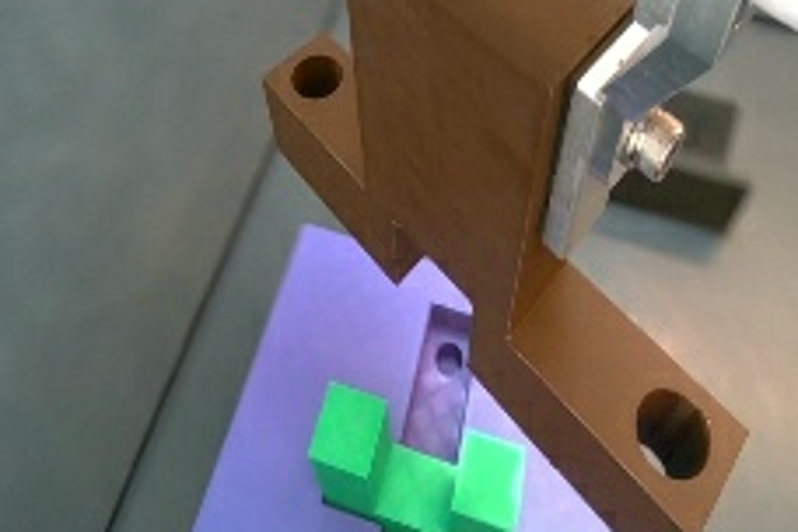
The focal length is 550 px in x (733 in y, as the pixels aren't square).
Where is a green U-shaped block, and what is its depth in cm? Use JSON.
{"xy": [470, 505], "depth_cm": 25.0}
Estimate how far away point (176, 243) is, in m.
0.40
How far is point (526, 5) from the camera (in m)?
0.12
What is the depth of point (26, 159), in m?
0.34
